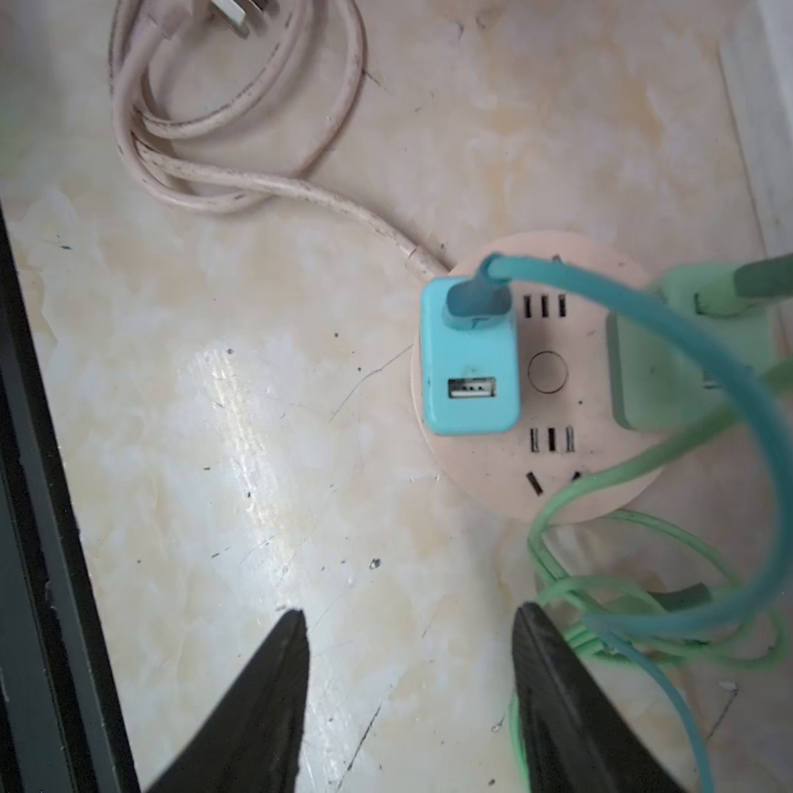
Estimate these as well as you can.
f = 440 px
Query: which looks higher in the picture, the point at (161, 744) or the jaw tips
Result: the jaw tips
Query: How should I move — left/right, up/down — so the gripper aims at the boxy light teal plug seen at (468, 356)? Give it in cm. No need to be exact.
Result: 1 cm right and 4 cm up
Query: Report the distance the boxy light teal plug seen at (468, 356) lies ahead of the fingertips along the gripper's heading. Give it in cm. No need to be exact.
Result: 5 cm
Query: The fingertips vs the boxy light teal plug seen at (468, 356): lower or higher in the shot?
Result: lower
